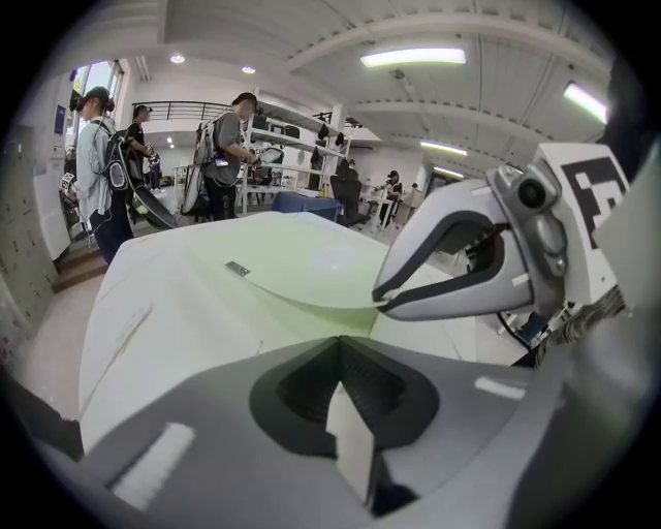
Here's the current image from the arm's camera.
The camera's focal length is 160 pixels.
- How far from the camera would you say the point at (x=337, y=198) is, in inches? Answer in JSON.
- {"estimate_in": 86.2}
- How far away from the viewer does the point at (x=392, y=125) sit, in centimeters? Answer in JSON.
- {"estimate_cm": 336.3}
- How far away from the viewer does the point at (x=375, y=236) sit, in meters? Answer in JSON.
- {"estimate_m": 3.277}
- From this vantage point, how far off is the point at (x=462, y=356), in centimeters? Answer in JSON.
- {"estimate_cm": 17.0}
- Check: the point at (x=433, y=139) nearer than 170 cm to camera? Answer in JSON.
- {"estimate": false}
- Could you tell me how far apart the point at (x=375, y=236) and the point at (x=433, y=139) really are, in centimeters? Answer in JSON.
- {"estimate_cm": 365.2}
